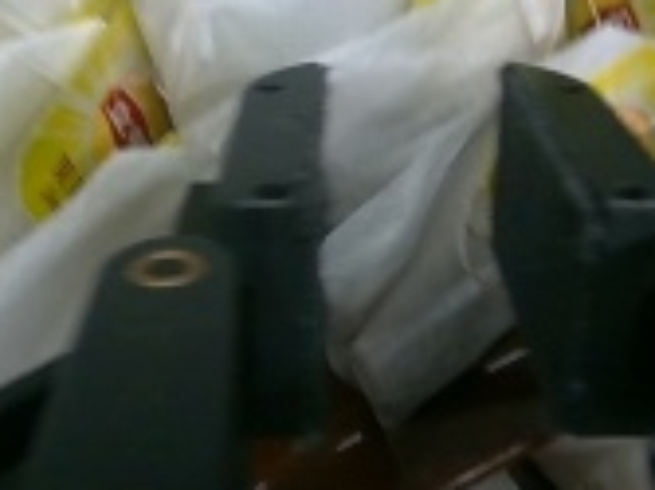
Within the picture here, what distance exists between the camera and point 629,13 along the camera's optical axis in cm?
11.4

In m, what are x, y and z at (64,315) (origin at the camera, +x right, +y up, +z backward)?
(-0.030, -0.008, -0.098)

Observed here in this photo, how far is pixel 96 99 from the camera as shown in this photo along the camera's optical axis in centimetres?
10.2

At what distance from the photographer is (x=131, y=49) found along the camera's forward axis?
0.105 meters

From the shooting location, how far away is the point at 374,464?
0.105 m

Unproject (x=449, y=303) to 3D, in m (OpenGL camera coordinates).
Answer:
(0.015, -0.007, -0.107)

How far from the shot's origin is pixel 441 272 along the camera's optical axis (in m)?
0.106

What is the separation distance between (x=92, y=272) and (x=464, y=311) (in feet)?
0.148

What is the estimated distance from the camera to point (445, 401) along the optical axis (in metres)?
0.113

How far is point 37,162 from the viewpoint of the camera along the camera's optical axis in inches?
3.88

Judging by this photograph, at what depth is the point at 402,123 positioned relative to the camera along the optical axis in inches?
4.10

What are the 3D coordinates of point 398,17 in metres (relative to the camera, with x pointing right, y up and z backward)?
(0.009, 0.029, -0.104)

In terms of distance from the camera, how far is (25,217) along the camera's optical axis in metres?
0.098
